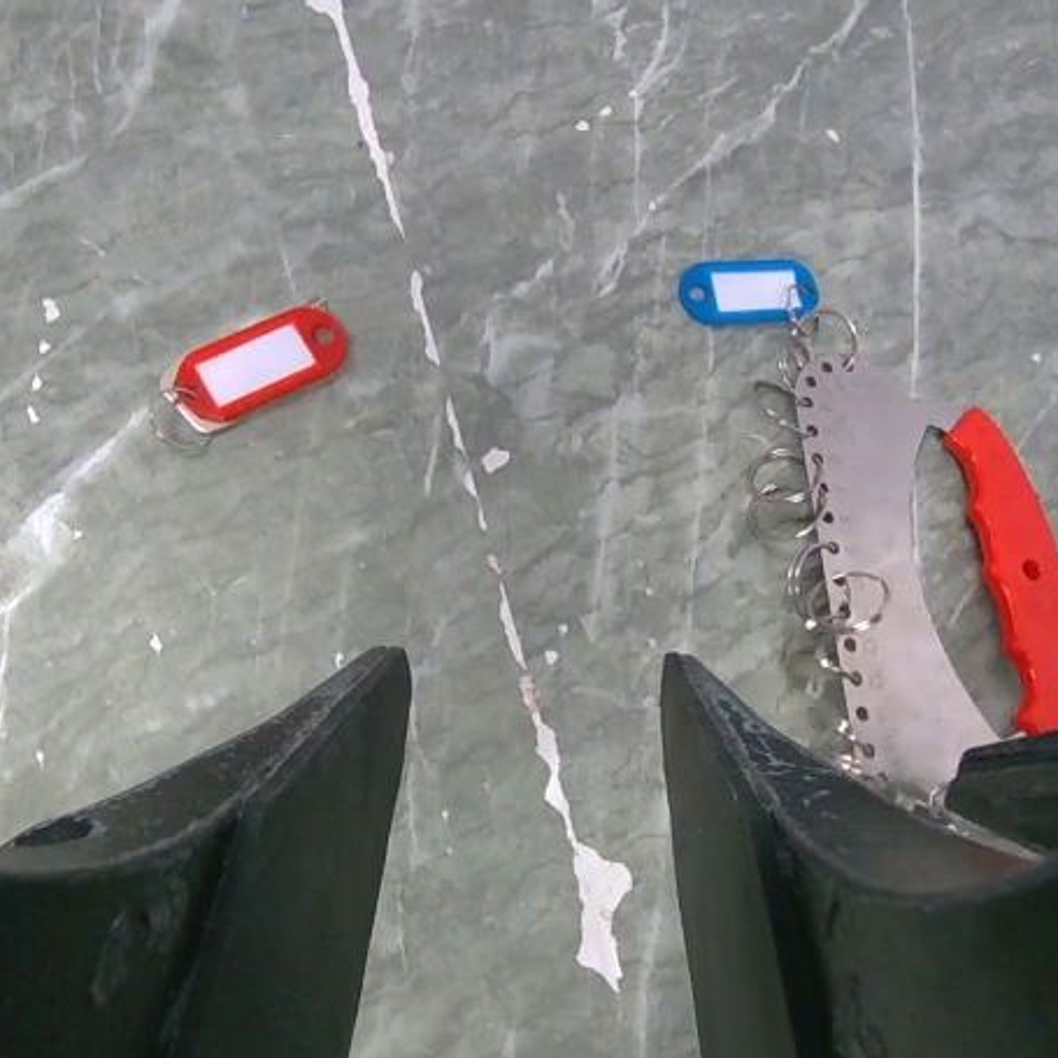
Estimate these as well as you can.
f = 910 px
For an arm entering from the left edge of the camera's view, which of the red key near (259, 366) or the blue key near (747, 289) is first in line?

the red key

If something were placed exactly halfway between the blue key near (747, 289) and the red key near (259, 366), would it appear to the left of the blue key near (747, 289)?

yes

